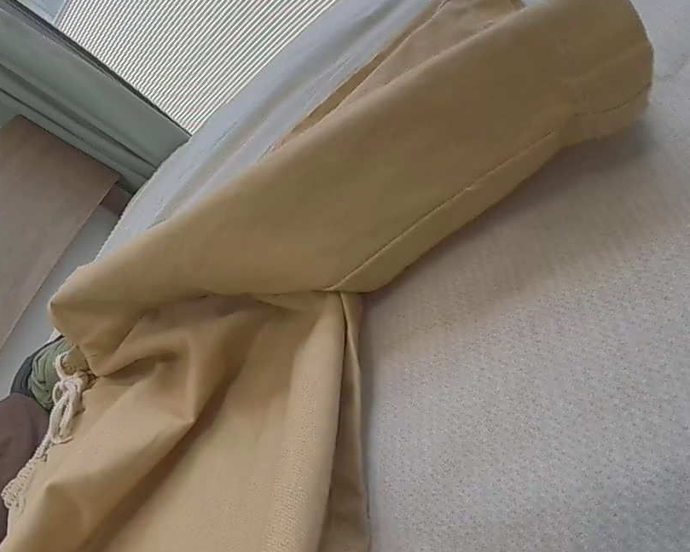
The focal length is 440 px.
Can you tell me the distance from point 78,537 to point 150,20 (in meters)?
1.36

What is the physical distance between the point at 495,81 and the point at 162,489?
0.18 meters

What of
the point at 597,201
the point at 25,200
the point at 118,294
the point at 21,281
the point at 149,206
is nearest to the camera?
the point at 597,201

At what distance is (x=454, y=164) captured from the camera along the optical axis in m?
0.13

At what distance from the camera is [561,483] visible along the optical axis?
0.08 meters

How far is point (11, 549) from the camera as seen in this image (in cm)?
13.0

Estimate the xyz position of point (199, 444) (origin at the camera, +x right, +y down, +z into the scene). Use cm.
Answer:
(-5.8, 6.6, 16.1)

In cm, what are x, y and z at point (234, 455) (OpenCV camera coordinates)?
(-3.8, 6.2, 14.2)

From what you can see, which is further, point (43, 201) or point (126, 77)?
point (126, 77)

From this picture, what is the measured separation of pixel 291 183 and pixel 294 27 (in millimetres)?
1207

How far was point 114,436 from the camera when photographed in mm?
163

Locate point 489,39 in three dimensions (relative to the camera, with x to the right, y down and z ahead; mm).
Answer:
(37, -60, 110)

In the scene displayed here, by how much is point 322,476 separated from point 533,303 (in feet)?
0.22

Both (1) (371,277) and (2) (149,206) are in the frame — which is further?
(2) (149,206)

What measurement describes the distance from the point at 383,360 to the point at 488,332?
1.31 inches

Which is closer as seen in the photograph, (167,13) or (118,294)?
(118,294)

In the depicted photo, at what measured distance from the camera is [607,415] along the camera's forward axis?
3.11 inches

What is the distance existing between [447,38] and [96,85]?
122.9 cm

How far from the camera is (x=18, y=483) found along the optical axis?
29.8cm

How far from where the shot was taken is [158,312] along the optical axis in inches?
8.36

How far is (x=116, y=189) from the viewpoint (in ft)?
4.33

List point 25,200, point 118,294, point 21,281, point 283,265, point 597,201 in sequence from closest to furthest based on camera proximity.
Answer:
point 597,201
point 283,265
point 118,294
point 21,281
point 25,200

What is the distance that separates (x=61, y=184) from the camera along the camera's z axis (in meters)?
1.16
